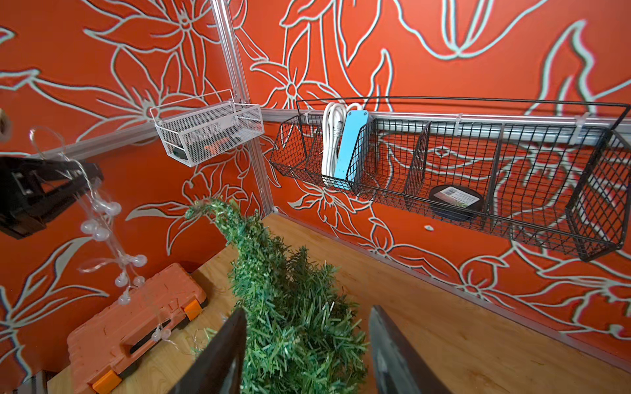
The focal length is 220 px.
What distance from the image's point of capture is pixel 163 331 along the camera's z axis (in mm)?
533

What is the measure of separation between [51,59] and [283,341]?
67.2cm

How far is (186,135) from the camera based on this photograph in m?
0.52

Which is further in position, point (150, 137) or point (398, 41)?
point (150, 137)

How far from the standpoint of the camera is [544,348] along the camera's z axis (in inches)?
17.00

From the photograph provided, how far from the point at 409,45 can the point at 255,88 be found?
490 mm

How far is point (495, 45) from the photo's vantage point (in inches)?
13.71

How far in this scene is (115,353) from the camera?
482mm

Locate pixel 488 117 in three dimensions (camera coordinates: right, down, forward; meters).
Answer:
(0.308, -0.119, 0.377)

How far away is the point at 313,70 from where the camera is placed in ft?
1.87

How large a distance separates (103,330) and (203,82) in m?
0.67

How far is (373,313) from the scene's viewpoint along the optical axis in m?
0.09

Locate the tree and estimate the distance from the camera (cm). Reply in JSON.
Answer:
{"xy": [283, 290], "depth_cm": 22.6}

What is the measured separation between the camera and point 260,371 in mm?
199

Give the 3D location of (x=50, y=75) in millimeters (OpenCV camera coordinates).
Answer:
(-526, -221, 449)

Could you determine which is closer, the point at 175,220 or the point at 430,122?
the point at 430,122

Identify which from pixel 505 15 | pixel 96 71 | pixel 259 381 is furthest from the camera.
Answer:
pixel 96 71

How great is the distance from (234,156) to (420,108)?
62.5 centimetres
